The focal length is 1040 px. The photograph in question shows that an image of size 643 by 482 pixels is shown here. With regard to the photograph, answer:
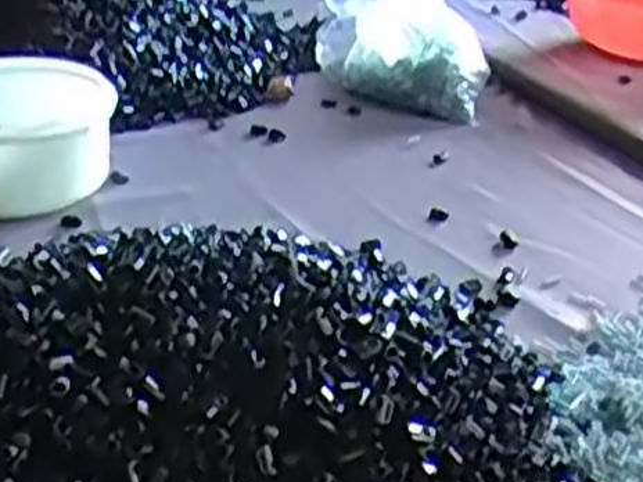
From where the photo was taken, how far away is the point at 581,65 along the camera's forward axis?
3.701 feet

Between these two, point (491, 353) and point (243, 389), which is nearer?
point (243, 389)

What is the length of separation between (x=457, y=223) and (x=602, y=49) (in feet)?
1.44

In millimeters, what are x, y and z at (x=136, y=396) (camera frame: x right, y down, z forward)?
(-91, 77, 515)

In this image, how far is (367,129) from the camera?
99.0 cm

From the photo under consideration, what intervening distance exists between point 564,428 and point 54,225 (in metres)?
0.42

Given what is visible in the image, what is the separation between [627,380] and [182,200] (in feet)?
1.22

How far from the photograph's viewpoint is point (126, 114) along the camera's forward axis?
0.99 metres

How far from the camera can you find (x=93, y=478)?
49.3 cm

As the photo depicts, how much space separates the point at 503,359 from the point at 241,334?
0.16 metres

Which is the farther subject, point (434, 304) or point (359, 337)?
point (434, 304)

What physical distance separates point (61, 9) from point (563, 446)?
761mm

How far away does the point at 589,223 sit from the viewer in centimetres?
81.1

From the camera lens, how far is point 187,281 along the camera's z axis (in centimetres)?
57.0

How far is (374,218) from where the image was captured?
2.688ft

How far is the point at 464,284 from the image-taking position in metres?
0.71

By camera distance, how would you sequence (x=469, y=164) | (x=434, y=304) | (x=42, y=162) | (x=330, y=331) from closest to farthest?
(x=330, y=331) < (x=434, y=304) < (x=42, y=162) < (x=469, y=164)

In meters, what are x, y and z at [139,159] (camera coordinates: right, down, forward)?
(-0.160, -0.071, 0.919)

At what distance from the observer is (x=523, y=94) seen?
1084 millimetres

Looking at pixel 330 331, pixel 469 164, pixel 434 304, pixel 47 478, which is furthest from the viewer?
pixel 469 164

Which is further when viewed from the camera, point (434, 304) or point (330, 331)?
point (434, 304)

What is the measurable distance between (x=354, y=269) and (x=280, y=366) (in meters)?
0.12

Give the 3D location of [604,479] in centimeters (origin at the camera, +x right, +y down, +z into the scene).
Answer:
(13.7, 11.6, 49.9)
